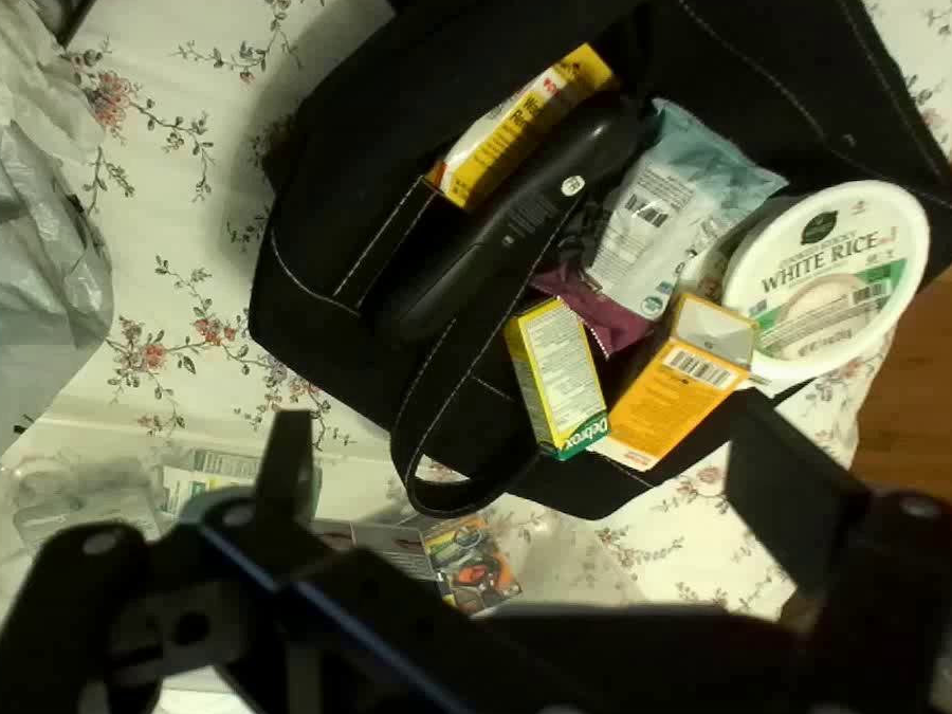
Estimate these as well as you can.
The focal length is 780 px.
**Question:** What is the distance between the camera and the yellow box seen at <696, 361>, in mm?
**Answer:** 455

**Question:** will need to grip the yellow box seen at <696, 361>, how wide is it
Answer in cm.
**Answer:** 6

